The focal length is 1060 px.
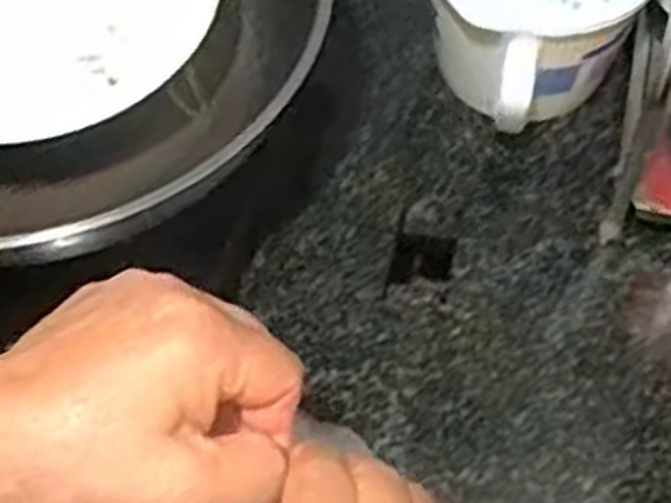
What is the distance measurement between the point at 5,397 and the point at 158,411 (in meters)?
0.046

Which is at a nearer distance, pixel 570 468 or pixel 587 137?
pixel 570 468

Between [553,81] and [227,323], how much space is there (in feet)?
1.173

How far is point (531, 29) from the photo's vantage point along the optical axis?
1.972 ft

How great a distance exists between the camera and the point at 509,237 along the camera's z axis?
64.8cm

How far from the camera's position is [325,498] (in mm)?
330

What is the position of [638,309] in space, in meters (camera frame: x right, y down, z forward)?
(0.180, 0.035, 0.626)

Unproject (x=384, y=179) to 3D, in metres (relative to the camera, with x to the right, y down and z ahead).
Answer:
(0.031, -0.046, 0.670)

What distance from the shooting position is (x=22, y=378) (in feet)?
1.093

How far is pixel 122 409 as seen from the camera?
328 mm

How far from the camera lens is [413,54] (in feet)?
2.392

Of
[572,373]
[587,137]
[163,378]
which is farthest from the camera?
[587,137]

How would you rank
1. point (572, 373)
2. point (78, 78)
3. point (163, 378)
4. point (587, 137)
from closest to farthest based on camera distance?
point (163, 378), point (78, 78), point (572, 373), point (587, 137)

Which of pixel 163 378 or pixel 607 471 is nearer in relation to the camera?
pixel 163 378

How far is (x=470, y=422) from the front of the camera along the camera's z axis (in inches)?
23.03

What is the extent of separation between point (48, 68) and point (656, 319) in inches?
14.65

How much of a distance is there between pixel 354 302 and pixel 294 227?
0.064m

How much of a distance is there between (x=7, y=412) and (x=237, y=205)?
0.339 meters

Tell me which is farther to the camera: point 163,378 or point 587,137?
point 587,137

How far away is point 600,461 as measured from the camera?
57.3cm

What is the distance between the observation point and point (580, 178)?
0.670 meters

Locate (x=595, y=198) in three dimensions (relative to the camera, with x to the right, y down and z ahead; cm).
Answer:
(16.4, -3.3, 66.0)

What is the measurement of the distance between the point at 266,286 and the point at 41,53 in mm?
183
